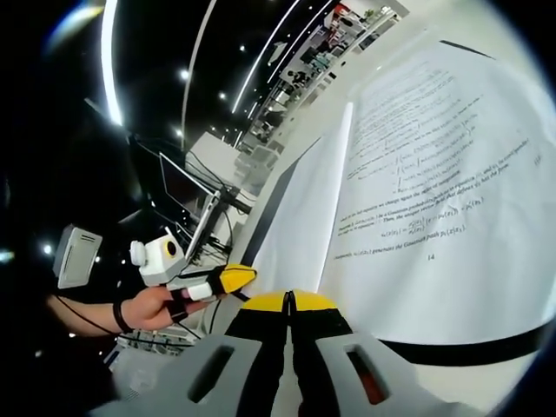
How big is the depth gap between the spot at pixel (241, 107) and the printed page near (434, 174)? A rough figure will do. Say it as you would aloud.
four hundred fifty-nine centimetres
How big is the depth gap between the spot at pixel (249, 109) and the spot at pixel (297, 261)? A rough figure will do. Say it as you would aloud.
four hundred fifty-seven centimetres
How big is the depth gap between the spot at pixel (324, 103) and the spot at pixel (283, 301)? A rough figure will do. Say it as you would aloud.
forty-six centimetres
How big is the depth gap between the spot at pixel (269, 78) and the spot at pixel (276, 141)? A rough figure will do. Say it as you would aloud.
one hundred fifty-six centimetres
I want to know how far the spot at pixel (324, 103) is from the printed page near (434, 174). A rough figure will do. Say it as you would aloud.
sixty centimetres
